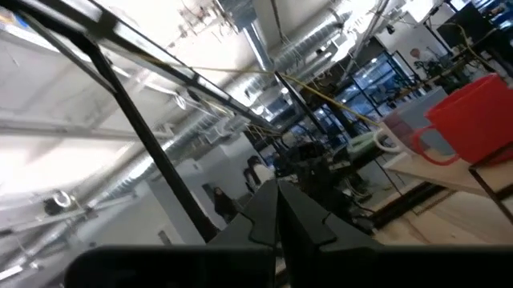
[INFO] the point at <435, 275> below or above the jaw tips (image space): below
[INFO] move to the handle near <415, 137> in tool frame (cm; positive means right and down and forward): 21.6, 6.1, 25.0
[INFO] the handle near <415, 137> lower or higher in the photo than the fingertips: higher
